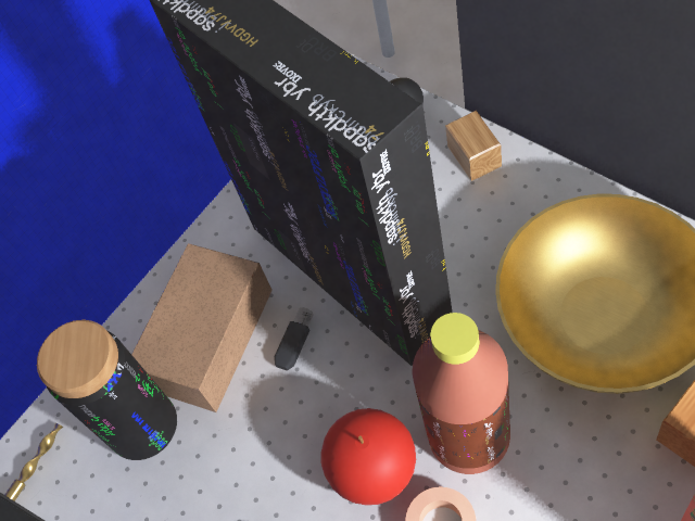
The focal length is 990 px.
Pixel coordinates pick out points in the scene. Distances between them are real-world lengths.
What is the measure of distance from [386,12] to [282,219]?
1321 millimetres

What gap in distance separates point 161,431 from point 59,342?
130mm

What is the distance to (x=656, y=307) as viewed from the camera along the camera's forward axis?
812 mm

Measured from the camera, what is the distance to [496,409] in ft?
2.225

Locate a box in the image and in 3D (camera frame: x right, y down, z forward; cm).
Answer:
(202,326), at (-11.9, 5.4, 81.6)

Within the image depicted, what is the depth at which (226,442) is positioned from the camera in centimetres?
81.8

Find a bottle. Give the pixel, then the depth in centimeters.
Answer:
(463,395), 65.1 centimeters

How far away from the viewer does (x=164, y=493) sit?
31.70 inches

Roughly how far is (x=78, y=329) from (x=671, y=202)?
0.788m

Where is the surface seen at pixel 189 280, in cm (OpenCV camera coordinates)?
(-13.3, 1.7, 83.9)

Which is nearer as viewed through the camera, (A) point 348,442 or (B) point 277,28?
(B) point 277,28

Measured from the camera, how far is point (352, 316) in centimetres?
85.7

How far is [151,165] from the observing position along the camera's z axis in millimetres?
1392

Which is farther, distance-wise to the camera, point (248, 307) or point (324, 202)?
point (248, 307)

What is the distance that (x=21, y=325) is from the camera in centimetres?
133.0

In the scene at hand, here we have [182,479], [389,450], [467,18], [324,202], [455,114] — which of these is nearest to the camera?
[324,202]

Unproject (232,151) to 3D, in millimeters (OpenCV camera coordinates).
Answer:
(-89, -85, 773)

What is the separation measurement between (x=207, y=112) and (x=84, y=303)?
2.441 ft

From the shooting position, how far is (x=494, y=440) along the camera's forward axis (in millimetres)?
724
